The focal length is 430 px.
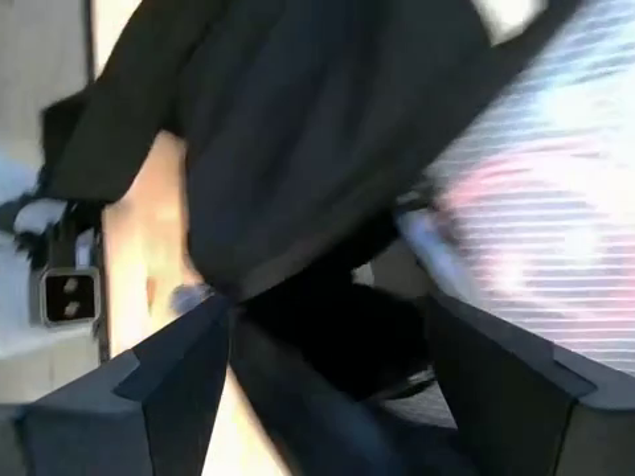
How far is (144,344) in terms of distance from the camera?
0.074 m

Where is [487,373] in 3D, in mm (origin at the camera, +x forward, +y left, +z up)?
(80, -31, -25)

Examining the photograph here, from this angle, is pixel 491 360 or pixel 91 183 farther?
pixel 91 183

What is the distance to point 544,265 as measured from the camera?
181 mm

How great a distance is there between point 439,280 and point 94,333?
294 mm

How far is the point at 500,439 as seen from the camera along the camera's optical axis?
7.7cm

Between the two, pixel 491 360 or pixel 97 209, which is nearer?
pixel 491 360

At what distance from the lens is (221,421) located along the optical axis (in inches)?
10.88

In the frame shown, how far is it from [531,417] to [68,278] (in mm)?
342

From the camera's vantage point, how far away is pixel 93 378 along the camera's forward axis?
0.061 m

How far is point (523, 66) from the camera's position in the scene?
0.593ft

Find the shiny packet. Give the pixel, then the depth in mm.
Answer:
(609, 198), 169 mm

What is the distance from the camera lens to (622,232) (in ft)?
0.548

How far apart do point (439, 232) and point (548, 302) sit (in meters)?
0.052

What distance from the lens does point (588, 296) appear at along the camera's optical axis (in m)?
0.173

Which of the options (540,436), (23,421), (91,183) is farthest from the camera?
(91,183)

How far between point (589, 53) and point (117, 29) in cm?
33.7

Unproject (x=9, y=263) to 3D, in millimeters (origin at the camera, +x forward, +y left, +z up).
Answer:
(329, 249, -21)
